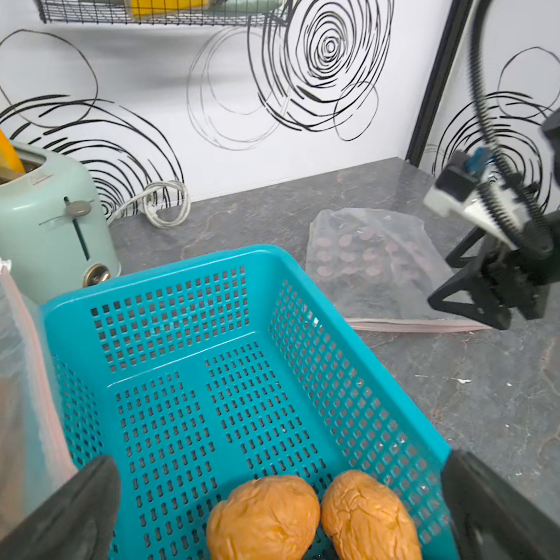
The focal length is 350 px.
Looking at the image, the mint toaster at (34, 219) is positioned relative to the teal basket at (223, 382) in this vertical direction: up.
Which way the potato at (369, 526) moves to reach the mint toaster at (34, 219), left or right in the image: left.
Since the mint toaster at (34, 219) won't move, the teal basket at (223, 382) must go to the left in the image to meet it.
